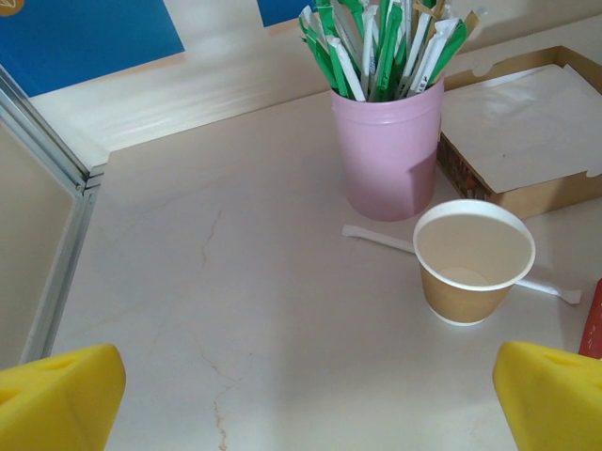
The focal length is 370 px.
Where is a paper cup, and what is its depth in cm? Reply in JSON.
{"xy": [473, 246], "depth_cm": 34.0}
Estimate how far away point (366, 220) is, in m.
0.439
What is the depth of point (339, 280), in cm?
39.5
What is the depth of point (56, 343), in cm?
41.8
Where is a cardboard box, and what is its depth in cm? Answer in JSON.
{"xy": [576, 188], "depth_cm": 37.7}
